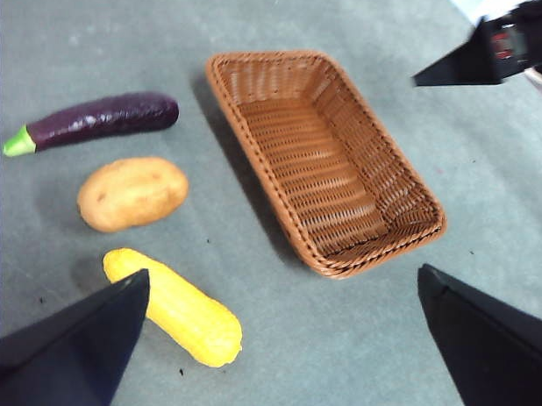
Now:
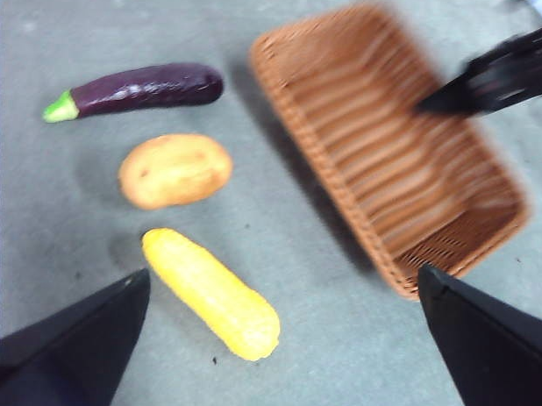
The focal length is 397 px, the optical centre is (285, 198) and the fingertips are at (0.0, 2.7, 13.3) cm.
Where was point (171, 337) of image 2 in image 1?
[136, 352]
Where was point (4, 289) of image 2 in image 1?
out of view
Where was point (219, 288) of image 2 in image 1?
[180, 300]
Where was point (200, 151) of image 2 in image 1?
[156, 172]
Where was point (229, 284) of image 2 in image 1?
[190, 296]
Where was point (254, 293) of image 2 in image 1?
[216, 303]
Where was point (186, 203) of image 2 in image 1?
[145, 223]
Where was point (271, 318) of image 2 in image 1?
[232, 324]
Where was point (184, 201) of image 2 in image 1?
[143, 221]
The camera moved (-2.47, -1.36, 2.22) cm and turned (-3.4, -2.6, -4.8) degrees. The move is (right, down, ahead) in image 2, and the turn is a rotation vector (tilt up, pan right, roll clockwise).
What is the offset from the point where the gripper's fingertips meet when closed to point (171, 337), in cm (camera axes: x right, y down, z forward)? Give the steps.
In image 1: (136, 352)
Lens distortion: small
With the camera's turn undone = (136, 352) rotated by (3.4, 2.6, 4.8) degrees = (148, 312)
Shift in y = 312 − 337 = -25 px
Pixels from centre = 312 − 198 = 114 px
Depth = (focal length × move down − pixels from centre × move ahead) / shift = (397 × (-1.36) − 114 × 2.22) / (-25) = (-539.92 − 253.08) / (-25) = -793 / (-25) = 31.7 cm
Right of the camera = (x − centre x) × depth / focal length = (171 − 285) × 31.7 / 397 = -9.1 cm
Down from the camera = (y − centre y) × depth / focal length = (337 − 198) × 31.7 / 397 = 11.1 cm
Offset = (right, down, depth) − fingertips = (-9.1, 11.1, 31.7) − (0.0, 2.7, 13.3) = (-9.1, 8.4, 18.4) cm
Between the fingers? no
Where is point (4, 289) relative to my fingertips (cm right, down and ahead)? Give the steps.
In image 1: out of view, so can't triangulate
Depth by eye ≈ 28.7 cm
Right of the camera = (x − centre x) × depth / focal length = (4 − 285) × 28.7 / 397 = -20.3 cm
Down from the camera = (y − centre y) × depth / focal length = (289 − 198) × 28.7 / 397 = 6.6 cm
Offset = (right, down, depth) − fingertips = (-20.3, 6.6, 28.7) − (0.0, 2.7, 13.3) = (-20.3, 3.9, 15.4) cm
Between the fingers? no
